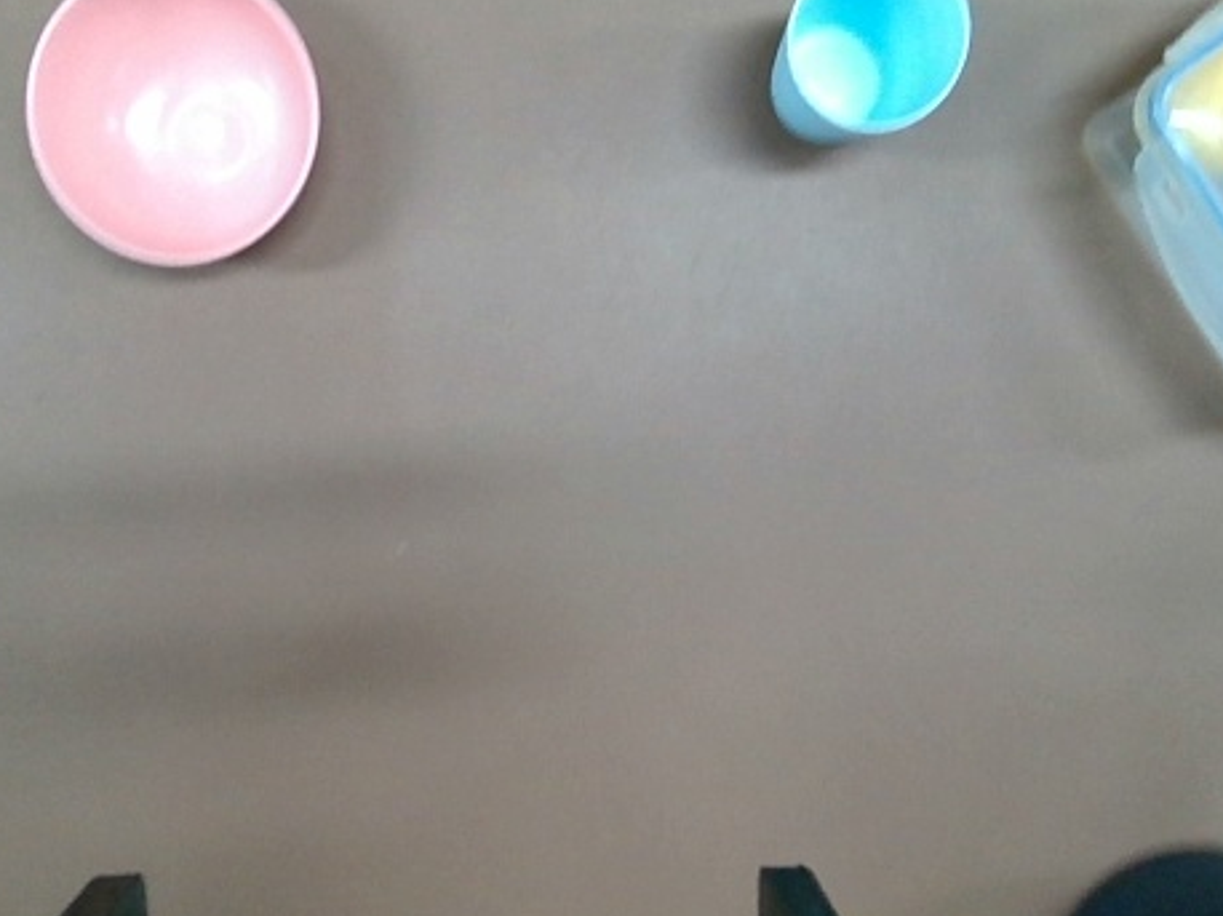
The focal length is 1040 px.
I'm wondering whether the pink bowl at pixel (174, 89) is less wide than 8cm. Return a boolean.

false

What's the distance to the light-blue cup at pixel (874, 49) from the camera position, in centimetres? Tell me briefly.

Somewhere near 49.7cm.

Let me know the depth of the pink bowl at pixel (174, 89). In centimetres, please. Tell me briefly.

Roughly 49.9cm from the viewpoint.

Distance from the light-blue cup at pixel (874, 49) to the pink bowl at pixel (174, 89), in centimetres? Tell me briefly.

About 34.0cm apart.

